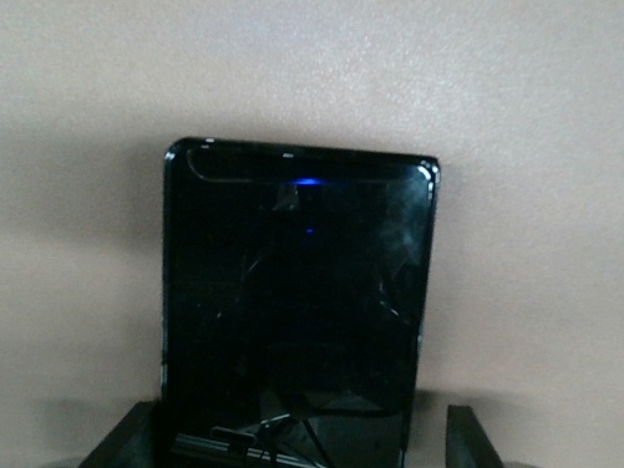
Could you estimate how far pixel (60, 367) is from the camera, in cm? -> Its depth is about 14.8 cm.
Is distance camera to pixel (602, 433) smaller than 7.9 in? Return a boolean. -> true
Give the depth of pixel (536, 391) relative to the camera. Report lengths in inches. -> 5.8 in from the camera.
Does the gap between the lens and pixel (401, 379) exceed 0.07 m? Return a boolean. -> true
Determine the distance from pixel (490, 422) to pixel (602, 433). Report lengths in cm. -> ~3.8 cm
